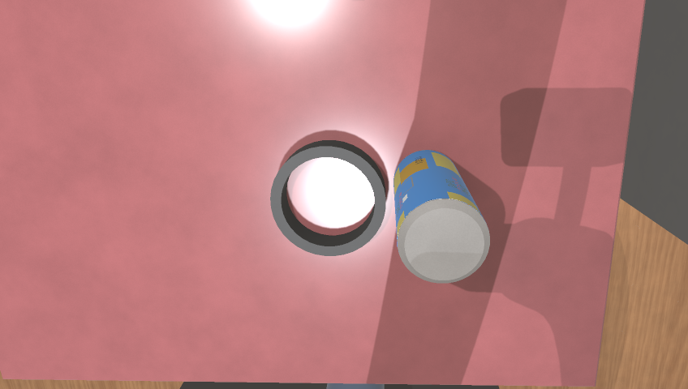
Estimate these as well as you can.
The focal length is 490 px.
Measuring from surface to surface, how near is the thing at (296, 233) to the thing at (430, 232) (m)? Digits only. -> 0.007
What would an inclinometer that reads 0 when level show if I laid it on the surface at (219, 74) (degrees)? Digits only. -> 0
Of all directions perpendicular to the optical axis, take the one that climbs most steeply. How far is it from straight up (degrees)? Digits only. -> 72
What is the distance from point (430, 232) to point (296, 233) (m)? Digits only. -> 0.155
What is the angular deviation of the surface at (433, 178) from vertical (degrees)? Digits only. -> 0
